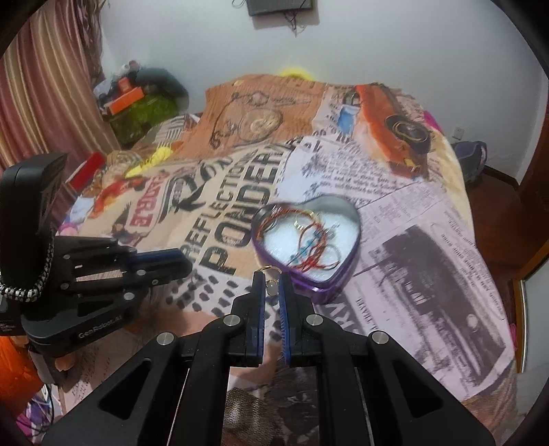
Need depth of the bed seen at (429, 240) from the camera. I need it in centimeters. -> 16.6 cm
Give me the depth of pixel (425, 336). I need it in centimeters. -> 10.9 cm
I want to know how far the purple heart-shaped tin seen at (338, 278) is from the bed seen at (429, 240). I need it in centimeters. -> 11.5 cm
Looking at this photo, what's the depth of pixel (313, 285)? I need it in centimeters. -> 14.2 cm
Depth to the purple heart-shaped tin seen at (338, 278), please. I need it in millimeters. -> 145 mm
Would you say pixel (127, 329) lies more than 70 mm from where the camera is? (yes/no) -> yes
